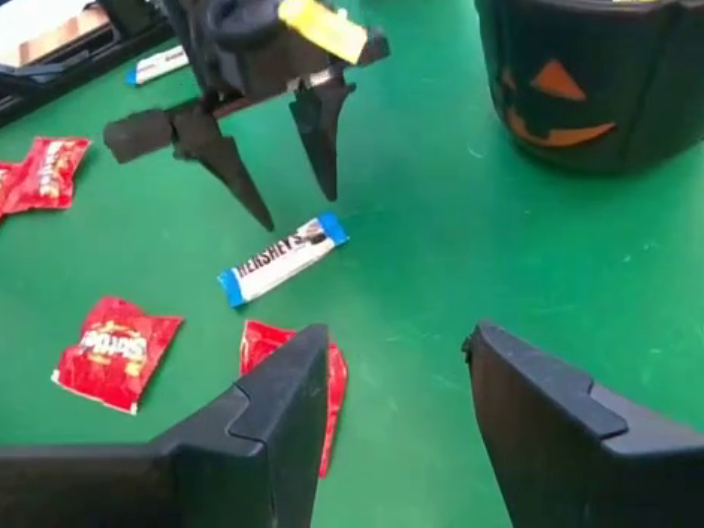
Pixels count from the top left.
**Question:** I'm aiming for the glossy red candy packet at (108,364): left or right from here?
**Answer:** Left

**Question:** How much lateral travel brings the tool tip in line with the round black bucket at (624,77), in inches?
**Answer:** Right by 4.7 inches

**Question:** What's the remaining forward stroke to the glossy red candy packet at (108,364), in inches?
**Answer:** 7.5 inches

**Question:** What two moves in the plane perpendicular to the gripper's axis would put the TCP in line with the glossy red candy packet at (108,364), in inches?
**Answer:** Left by 7.2 inches, down by 5.1 inches

